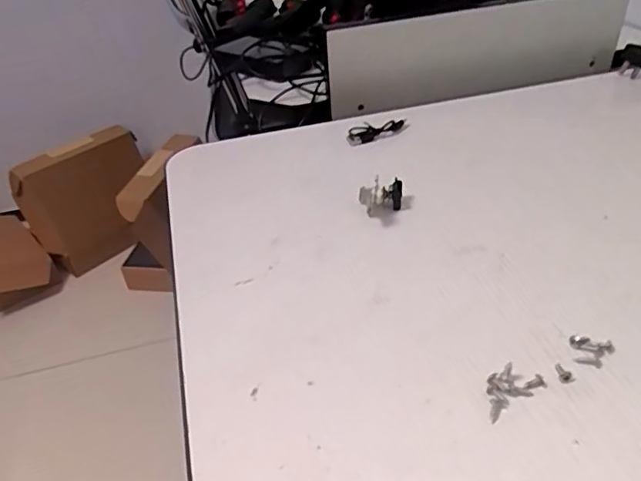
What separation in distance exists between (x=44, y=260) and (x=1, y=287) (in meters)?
0.131

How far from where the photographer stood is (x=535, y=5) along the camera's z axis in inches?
24.92

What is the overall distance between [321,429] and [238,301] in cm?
11.1

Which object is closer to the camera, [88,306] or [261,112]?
[261,112]

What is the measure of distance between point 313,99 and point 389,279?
0.348 metres

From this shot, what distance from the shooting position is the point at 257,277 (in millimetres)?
386

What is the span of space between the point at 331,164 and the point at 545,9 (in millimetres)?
353

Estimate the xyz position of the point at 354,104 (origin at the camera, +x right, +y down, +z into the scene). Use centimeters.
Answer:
(4.1, -16.6, 65.1)

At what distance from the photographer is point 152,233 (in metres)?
1.475

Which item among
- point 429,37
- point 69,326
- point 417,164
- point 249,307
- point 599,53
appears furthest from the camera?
point 69,326

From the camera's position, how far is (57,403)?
1.334 metres

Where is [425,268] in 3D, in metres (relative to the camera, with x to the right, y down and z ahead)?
(0.075, 0.020, 0.381)

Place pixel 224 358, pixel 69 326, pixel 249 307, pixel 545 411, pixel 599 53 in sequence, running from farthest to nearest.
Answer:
1. pixel 69 326
2. pixel 599 53
3. pixel 249 307
4. pixel 224 358
5. pixel 545 411

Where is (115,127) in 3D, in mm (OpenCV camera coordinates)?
(-594, -328, 1551)

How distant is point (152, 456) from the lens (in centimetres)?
142.2

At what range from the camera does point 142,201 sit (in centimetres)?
132.3

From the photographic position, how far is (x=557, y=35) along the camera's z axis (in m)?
0.667

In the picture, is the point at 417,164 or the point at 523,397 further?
the point at 417,164

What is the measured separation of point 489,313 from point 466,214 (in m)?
0.115

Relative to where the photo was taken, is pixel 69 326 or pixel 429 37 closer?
pixel 429 37

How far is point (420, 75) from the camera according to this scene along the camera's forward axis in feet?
2.163

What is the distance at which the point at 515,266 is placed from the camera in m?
0.382

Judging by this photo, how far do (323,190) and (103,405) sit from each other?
3.750ft
